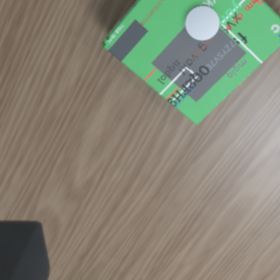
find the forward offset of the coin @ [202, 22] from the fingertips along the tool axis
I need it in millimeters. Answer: 168 mm
